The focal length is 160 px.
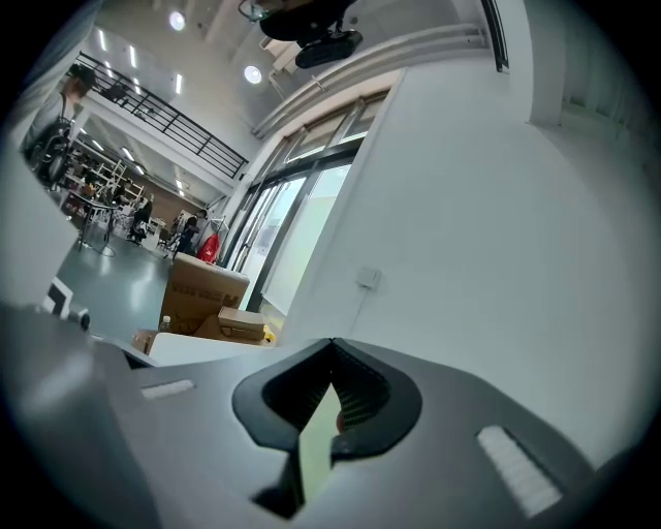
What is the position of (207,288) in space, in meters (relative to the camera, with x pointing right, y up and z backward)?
(-0.732, -0.160, -0.770)

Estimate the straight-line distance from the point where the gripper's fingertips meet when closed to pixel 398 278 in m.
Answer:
0.55

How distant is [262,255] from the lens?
190.5cm

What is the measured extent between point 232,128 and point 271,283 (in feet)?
17.35

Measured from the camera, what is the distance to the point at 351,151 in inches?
59.93

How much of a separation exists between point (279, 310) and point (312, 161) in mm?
1924

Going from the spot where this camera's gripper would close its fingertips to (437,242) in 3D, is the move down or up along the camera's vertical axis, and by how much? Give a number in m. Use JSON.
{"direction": "up", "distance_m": 0.128}

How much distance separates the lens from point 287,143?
3.80m

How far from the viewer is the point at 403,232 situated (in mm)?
633

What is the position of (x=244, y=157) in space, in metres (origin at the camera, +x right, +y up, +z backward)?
(-2.751, 3.271, -4.009)

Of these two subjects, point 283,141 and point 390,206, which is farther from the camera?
point 283,141

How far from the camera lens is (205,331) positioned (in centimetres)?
73.9

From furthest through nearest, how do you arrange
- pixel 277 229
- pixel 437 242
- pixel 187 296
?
1. pixel 277 229
2. pixel 187 296
3. pixel 437 242

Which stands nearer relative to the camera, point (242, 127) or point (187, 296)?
point (187, 296)

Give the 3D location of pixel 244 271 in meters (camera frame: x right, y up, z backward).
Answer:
(-1.284, -0.142, -2.119)

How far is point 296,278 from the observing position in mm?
1431

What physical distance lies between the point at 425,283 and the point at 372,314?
0.23 m

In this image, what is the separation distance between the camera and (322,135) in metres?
2.55

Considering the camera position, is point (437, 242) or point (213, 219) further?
point (213, 219)

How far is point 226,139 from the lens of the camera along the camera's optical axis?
3.48 meters

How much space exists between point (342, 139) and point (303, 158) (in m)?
0.66

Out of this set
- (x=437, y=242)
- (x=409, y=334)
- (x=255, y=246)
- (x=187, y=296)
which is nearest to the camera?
(x=409, y=334)

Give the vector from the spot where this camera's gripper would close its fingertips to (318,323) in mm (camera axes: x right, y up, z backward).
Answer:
(-56, -245, -609)

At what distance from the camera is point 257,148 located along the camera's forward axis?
4.20 m

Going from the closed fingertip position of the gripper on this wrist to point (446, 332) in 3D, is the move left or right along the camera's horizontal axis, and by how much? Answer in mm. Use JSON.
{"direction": "right", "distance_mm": 385}

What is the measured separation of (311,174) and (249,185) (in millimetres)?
2829

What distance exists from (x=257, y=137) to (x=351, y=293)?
601.1 centimetres
